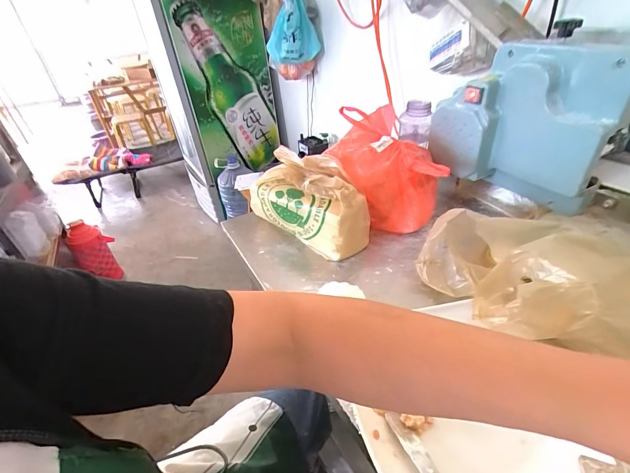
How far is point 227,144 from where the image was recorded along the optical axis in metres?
1.935

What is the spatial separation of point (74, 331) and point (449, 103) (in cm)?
72.8

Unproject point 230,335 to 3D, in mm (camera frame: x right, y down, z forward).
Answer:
(-57, 66, 219)

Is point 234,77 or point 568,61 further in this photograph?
point 234,77

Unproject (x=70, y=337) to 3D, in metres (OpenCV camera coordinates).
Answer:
(-0.134, 0.055, 0.177)

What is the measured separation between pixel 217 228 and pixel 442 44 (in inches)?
67.62

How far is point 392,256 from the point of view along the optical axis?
62.3cm

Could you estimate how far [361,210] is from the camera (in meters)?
0.616

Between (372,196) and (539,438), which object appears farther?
(372,196)

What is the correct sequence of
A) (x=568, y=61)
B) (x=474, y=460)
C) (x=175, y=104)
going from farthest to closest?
(x=175, y=104)
(x=568, y=61)
(x=474, y=460)

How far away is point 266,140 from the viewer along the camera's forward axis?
79.58 inches

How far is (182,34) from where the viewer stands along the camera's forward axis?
4.921 feet

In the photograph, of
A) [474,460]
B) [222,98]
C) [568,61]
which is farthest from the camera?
[222,98]

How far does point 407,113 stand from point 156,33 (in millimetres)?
1433

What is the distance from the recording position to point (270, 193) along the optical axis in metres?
0.637

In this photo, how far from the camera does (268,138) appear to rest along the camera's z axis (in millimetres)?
2033

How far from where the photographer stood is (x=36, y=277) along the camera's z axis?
17.6cm

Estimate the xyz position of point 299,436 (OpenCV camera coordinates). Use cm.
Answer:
(-3.1, 38.7, 62.8)

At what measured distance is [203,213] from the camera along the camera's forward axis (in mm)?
2375

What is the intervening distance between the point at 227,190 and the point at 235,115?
1.396ft

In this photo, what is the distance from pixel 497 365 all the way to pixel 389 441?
0.215 meters

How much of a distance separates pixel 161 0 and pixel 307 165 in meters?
1.352

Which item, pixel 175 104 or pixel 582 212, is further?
pixel 175 104
